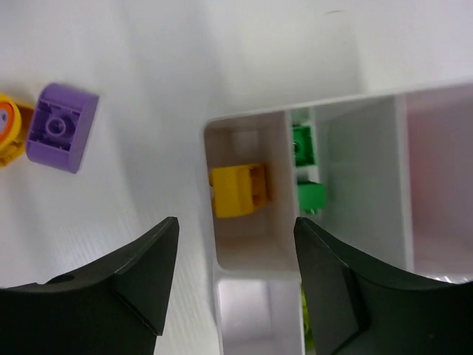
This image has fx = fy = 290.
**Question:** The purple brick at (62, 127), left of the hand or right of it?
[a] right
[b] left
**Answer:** [b]

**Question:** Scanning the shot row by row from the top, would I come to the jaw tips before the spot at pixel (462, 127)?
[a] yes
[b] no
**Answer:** [b]

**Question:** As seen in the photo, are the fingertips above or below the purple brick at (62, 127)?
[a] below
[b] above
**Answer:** [a]

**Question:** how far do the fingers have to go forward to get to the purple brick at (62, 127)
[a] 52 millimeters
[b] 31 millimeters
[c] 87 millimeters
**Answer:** [c]

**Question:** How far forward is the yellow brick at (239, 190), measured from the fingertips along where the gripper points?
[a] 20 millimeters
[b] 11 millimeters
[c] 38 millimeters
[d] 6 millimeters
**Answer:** [c]

